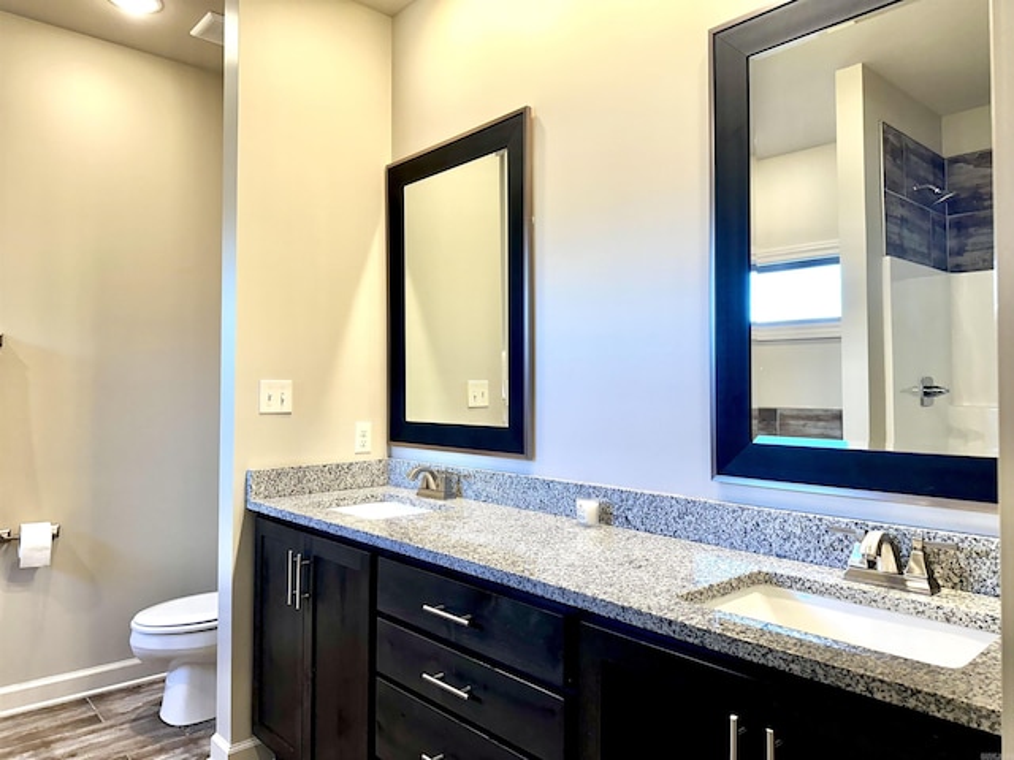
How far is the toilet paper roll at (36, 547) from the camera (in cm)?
256.4
